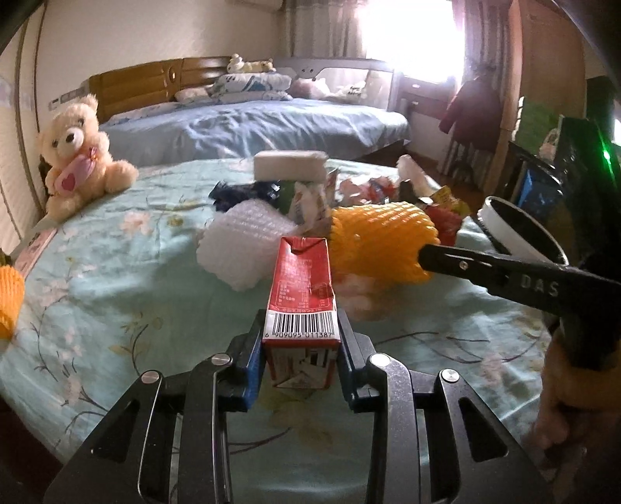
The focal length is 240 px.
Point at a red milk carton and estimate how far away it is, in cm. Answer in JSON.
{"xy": [302, 287], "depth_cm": 12.2}
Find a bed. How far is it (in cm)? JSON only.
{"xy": [252, 124], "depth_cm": 57.7}
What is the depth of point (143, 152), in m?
0.534
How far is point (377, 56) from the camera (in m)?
1.981
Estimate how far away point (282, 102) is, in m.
1.421
